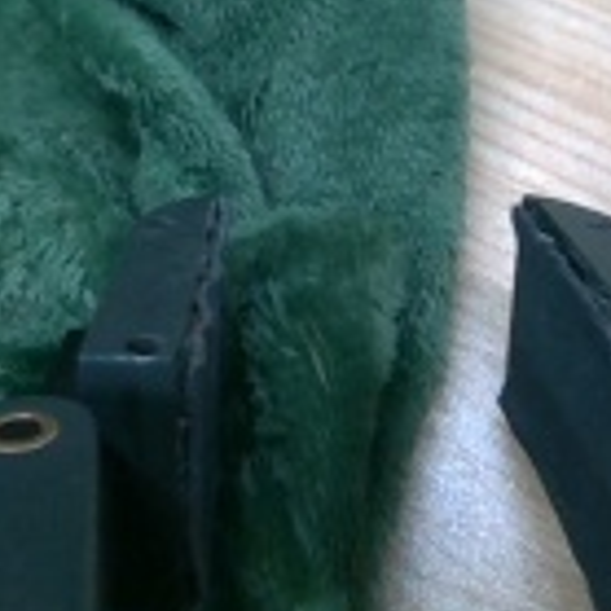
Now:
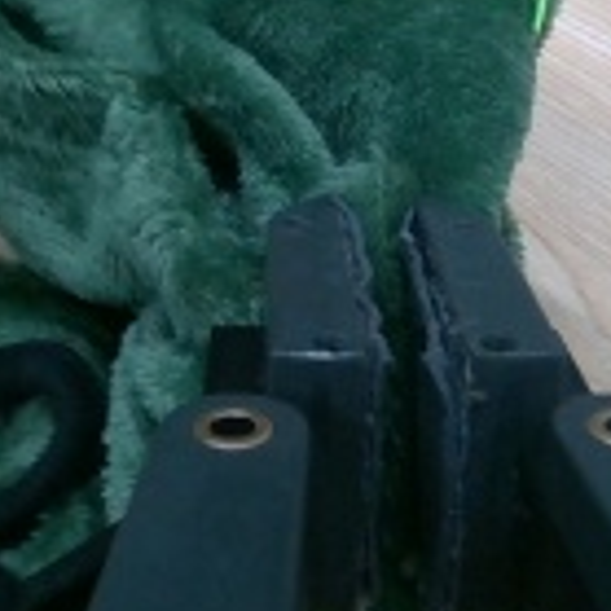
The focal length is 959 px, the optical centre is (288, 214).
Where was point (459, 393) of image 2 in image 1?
on the gripper
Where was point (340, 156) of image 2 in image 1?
moved
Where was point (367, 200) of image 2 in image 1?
moved
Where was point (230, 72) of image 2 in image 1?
moved
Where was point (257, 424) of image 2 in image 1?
on the gripper
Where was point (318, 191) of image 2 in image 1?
moved
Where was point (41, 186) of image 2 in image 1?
moved
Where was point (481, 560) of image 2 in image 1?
on the gripper
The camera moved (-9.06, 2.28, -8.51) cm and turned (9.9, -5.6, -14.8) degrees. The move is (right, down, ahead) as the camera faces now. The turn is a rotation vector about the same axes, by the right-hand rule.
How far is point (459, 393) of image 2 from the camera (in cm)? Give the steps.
Match in image 1: it moves with the camera, so can't triangulate
Estimated depth ~ 7.8 cm
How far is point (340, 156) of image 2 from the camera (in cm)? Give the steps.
Match in image 1: it moved, so can't triangulate
Estimated depth ~ 12.0 cm
